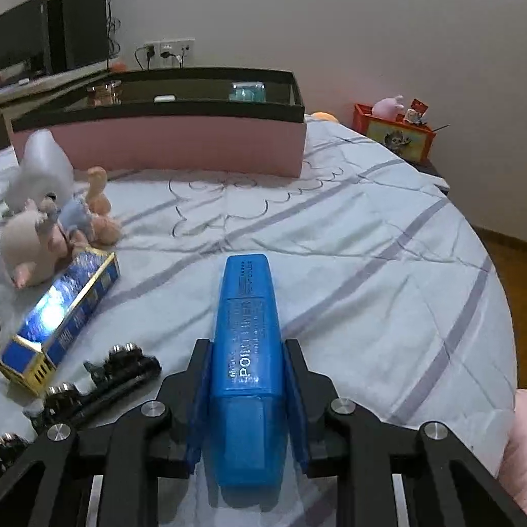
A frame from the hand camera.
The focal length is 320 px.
With the gripper at the image centre, which of its sides is less likely to bump the dark blue gold-edged box near (36, 348), right or left? -> right
Which way, right or left, is the correct direction to pan the camera to centre the dark blue gold-edged box near (36, 348)? -> left
